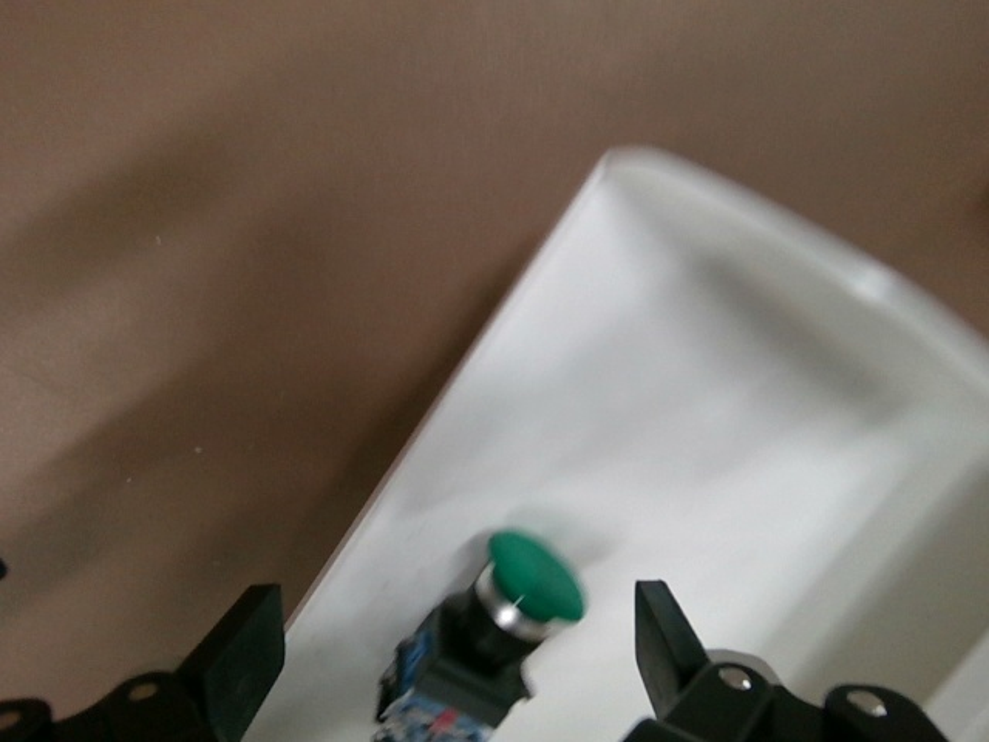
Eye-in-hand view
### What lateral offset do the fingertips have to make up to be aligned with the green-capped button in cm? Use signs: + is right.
2.2

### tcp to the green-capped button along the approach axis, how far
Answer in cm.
2.3

